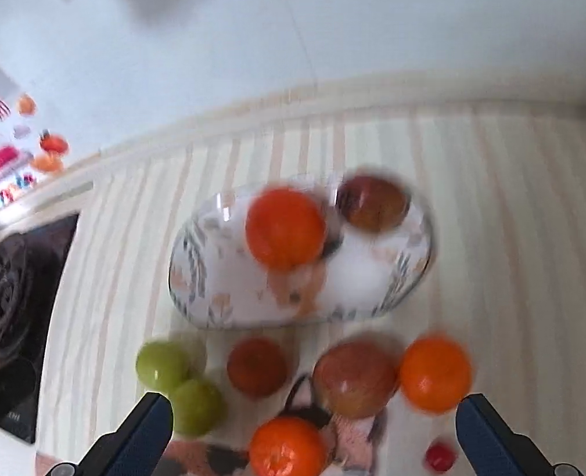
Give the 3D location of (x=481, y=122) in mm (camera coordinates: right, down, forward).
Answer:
(234, -156, 397)

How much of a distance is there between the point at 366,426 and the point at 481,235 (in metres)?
0.216

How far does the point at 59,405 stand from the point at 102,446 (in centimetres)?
45.5

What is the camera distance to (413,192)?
0.376 m

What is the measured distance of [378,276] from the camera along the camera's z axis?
0.332 meters

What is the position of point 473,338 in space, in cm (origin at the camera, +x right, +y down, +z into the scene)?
(16.1, 8.5, 28.4)

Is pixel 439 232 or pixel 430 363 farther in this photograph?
pixel 439 232

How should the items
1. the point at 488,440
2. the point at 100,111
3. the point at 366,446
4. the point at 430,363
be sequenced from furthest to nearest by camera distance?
the point at 100,111
the point at 366,446
the point at 430,363
the point at 488,440

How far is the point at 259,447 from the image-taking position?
0.252m

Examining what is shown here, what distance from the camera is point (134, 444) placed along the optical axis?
78mm

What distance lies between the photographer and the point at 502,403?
0.247 m

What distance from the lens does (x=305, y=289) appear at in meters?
0.349

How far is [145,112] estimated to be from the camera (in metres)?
0.474

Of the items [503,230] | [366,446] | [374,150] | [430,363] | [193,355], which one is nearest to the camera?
[430,363]

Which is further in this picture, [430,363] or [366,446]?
[366,446]

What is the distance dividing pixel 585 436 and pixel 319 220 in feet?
1.056

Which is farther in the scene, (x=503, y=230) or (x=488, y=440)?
(x=503, y=230)

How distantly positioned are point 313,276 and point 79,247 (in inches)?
16.01

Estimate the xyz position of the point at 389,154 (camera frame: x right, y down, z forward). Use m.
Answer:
(0.113, -0.102, 0.411)

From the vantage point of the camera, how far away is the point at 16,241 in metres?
0.532

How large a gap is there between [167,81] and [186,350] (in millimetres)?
341

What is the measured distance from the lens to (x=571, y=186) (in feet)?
1.053

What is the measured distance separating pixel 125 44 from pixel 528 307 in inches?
20.86
